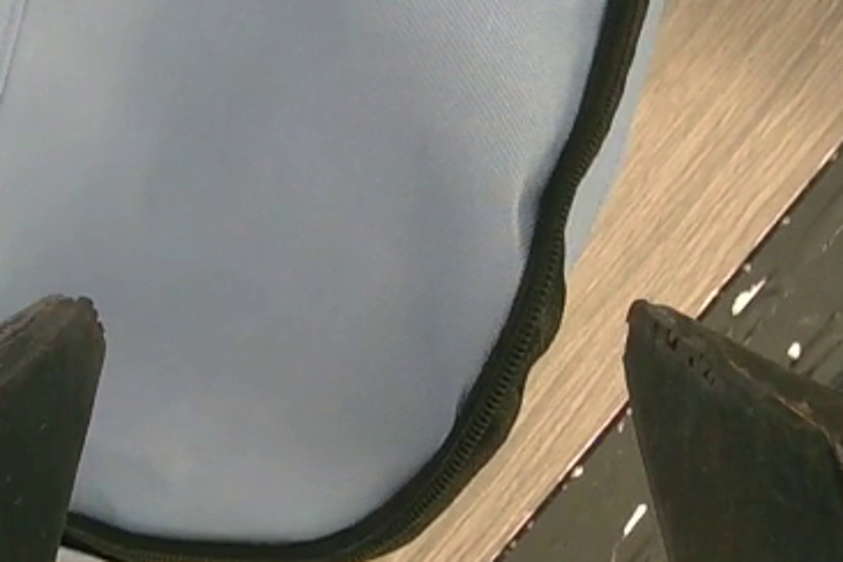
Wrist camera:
Q: What's the approach distance from the fingertips to the bag seen at <173, 44> in millimetres?
A: 115 mm
Q: Side offset from my fingertips to the bag seen at <173, 44> in millimetres?
A: Left: 54 mm
